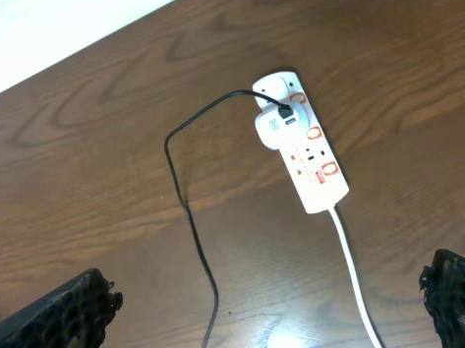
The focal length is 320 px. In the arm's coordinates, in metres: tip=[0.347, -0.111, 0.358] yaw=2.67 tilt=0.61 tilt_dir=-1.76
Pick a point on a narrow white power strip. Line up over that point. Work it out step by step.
Narrow white power strip: at (290, 131)
Where the gripper would land: (310, 234)
Gap right in the picture ≈ -0.019 m
Gap up in the picture ≈ 0.134 m
Picture right, in the arm's axes = (cos(yaw), sin(yaw)) = (cos(2.67), sin(2.67)) = (-0.891, 0.454)
Picture up, in the arm's axes = (-sin(yaw), cos(yaw)) = (-0.454, -0.891)
Move = gap right × picture right + gap up × picture up = -0.019 × (-0.891, 0.454) + 0.134 × (-0.454, -0.891) = (-0.044, -0.128) m
New position = tip + move = (0.347, -0.111) + (-0.044, -0.128) = (0.303, -0.239) m
Distance to move = √((-0.044)² + (-0.128)²) = 0.135 m
Lined up before the move (within 0.02 m)? 0.135 ≥ 0.02, so no
